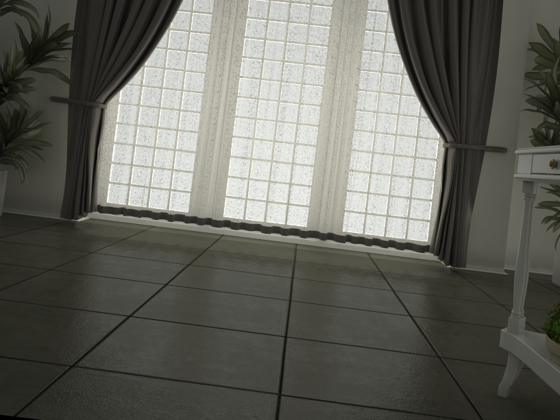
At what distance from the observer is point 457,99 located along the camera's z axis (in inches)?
174

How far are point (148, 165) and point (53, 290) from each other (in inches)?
87.0

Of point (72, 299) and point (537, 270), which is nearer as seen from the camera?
point (72, 299)

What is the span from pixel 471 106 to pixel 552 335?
300 centimetres

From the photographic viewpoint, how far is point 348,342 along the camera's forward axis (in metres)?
2.43

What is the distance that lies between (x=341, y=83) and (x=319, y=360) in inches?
114

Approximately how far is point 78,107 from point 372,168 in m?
2.34

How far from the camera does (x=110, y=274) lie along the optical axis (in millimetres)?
3110

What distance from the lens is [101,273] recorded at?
3.10 metres

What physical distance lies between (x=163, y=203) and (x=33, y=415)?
3.39 m

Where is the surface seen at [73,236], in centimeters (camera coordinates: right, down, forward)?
(-139, 18, 412)

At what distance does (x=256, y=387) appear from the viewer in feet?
6.07

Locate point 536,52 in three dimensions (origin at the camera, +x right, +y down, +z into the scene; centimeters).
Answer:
(198, -122, 458)

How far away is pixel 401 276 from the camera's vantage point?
4.10m

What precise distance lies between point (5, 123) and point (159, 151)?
1.18 meters

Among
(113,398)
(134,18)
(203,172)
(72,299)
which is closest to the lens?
(113,398)

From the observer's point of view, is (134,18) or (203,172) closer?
(134,18)

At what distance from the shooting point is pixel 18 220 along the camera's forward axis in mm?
4557

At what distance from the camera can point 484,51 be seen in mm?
4422

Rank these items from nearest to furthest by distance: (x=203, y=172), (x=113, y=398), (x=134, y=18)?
(x=113, y=398) → (x=134, y=18) → (x=203, y=172)

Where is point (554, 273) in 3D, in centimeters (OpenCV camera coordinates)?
(203, 46, 455)

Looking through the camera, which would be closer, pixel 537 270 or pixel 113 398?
pixel 113 398

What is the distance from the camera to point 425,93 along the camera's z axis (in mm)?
4403
